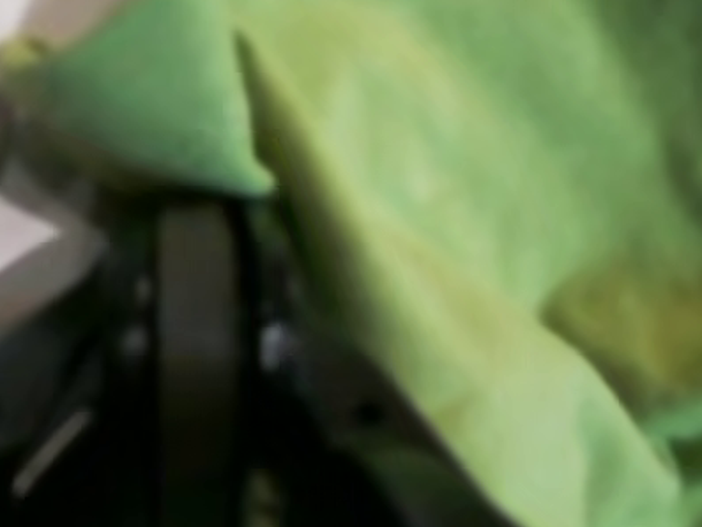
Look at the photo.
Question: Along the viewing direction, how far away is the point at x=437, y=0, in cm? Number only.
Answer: 13.6

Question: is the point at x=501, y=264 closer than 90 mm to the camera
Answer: Nope

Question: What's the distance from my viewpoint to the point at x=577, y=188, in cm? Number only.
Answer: 15.3

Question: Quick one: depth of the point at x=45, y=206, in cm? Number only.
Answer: 10.8

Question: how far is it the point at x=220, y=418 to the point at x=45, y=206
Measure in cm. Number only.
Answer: 3.6

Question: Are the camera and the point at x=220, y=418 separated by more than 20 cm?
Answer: Nope

